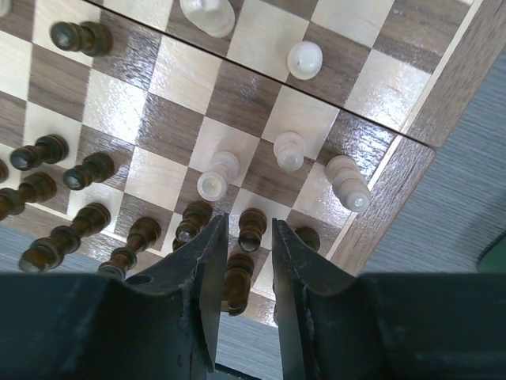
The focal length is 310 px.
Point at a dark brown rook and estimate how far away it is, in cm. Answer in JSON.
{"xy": [46, 252], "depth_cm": 14.0}
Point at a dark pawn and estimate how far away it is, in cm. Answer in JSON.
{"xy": [50, 150], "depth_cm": 16.0}
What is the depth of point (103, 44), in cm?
14.3
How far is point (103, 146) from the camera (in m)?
0.17
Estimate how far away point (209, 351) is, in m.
0.10
